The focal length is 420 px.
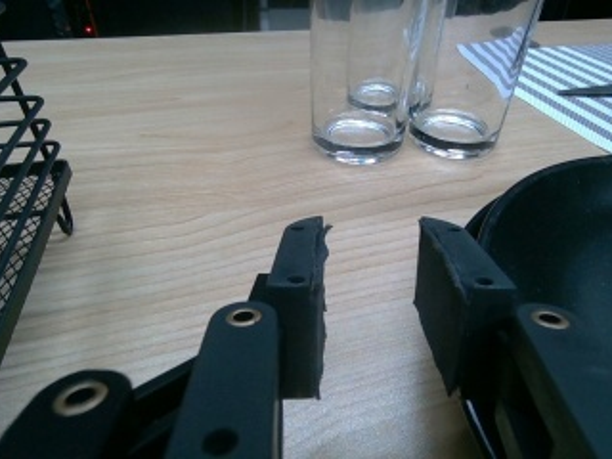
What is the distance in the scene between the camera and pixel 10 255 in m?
0.123

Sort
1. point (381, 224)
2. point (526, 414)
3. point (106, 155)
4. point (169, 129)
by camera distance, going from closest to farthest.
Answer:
point (526, 414) < point (381, 224) < point (106, 155) < point (169, 129)

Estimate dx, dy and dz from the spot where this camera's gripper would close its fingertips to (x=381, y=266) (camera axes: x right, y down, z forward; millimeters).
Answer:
(16, 8, 67)

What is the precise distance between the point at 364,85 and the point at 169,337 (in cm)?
15.2

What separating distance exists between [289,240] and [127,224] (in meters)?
0.138

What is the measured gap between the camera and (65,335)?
153mm

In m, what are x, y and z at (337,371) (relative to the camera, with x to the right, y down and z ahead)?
(0.011, 0.048, 0.140)

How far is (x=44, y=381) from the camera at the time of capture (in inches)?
5.48

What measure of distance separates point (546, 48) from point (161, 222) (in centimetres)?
45.7

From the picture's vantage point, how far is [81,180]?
0.231m

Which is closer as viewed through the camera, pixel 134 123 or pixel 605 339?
pixel 605 339

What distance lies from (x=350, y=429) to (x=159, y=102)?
0.271 metres

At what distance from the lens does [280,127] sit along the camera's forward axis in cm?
28.3

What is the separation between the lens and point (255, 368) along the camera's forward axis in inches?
2.27

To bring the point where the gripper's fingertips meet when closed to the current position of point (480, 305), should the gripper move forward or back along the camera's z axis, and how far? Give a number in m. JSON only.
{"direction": "back", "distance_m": 0.041}

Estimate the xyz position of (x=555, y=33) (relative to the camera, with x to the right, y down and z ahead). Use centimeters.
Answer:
(30.9, -24.3, 49.3)

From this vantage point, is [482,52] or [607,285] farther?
[482,52]

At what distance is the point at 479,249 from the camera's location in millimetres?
85

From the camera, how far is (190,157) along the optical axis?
0.251 metres

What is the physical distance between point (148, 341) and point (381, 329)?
0.084m

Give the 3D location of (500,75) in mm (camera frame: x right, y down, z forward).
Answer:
(106, -84, 220)

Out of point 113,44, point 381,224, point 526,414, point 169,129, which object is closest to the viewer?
point 526,414

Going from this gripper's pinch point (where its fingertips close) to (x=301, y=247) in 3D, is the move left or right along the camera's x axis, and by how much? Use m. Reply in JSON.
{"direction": "left", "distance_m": 0.018}

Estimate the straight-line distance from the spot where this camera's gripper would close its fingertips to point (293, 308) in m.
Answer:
0.043

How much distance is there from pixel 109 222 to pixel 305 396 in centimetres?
15.8

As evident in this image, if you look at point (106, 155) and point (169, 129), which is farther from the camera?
point (169, 129)

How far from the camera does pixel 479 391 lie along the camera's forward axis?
0.078 m
